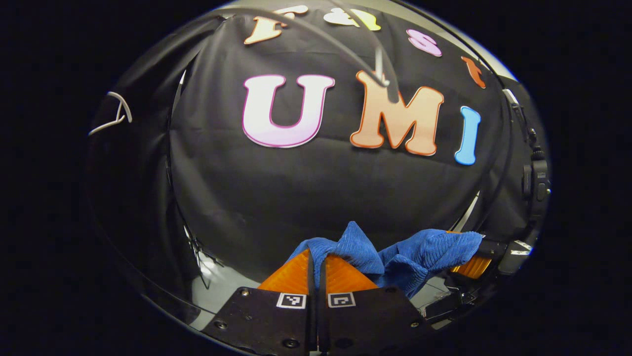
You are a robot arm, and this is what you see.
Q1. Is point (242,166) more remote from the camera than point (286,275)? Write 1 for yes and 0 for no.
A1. 1

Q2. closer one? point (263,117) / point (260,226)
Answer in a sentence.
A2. Out of point (263,117) and point (260,226), closest to the camera is point (263,117).

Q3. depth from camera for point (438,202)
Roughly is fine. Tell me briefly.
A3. The z-distance from the camera to point (438,202) is 531 millimeters.

